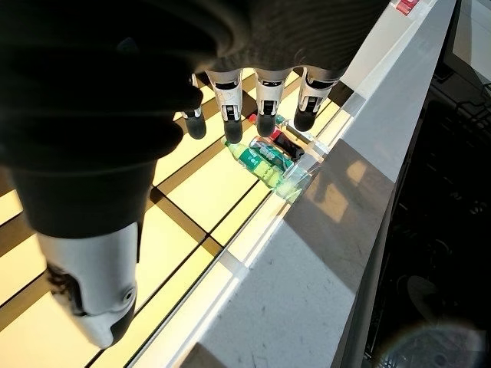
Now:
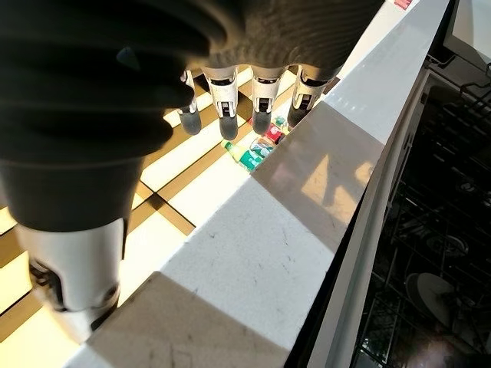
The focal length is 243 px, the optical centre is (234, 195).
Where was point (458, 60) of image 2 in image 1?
[456, 77]
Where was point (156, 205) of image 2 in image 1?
[154, 198]
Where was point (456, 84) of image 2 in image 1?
[452, 100]
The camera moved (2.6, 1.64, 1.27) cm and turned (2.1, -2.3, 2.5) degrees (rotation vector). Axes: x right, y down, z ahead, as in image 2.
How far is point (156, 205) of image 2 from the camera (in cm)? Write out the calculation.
Match in image 1: (154, 198)
Lens distortion: small
Corrected for the turn = (154, 198) rotated by (-2.1, 2.3, -2.5) degrees = (165, 210)
Disparity in x = 165 − 156 = 9 px, too small to triangulate
Depth by eye ≈ 71.0 cm
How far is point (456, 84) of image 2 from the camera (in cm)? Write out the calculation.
Match in image 1: (452, 100)
Lens distortion: small
Corrected for the turn = (452, 100) rotated by (-2.1, 2.3, -2.5) degrees = (463, 97)
Disparity in y = 97 − 84 = 13 px
Pixels from centre = 97 − 195 = -98 px
Depth = (focal length × move down − pixels from centre × move ahead) / disparity = (243 × 1.64 − (-98) × 1.27) / 13 = (398.52 − (-124.46)) / 13 = 522.98 / 13 = 40.2 cm
